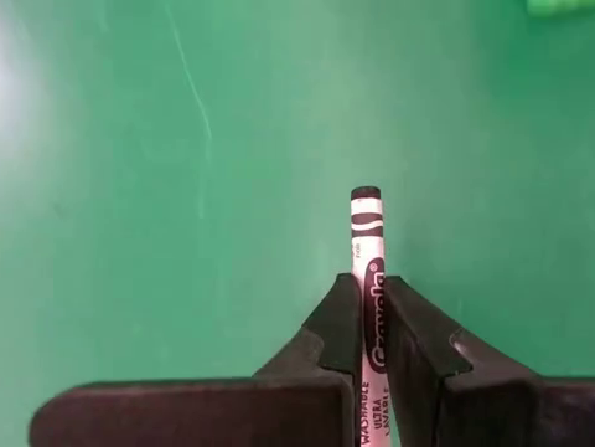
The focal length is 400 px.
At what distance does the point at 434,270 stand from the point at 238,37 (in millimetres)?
144

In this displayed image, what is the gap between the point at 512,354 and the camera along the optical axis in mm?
140

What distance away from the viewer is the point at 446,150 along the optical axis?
0.532ft

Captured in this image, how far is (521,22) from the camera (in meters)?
0.161

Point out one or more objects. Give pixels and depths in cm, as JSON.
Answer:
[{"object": "grey-white crayon", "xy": [367, 230], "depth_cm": 10.5}]

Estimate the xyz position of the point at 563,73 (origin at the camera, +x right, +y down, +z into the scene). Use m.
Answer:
(0.107, -0.060, 0.151)

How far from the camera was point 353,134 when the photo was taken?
0.572 ft

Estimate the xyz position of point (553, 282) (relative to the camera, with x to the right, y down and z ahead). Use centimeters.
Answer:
(9.6, 2.2, 14.1)

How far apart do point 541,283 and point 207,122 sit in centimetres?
16.0

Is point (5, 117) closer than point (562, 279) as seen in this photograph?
No

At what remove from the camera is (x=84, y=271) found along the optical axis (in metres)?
0.200

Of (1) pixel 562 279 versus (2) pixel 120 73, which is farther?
(2) pixel 120 73

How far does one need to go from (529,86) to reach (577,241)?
6.5 cm

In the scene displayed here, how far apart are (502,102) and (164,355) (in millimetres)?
180

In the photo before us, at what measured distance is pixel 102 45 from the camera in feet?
0.729

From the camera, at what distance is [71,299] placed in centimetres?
20.0

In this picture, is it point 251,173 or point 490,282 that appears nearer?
point 490,282

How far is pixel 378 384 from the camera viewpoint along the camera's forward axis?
0.303 ft
